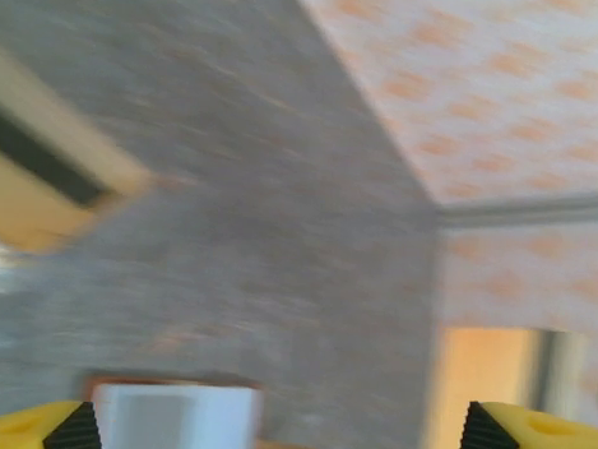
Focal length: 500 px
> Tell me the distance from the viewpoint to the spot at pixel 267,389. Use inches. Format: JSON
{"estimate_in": 15.8}
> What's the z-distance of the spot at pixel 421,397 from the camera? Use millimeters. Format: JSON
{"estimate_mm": 725}
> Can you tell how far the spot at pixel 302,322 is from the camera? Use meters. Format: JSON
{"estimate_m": 0.453}
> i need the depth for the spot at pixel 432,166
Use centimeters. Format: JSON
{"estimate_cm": 79.0}
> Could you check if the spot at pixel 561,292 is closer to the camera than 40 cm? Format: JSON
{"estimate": false}
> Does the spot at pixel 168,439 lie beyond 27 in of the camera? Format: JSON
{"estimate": false}
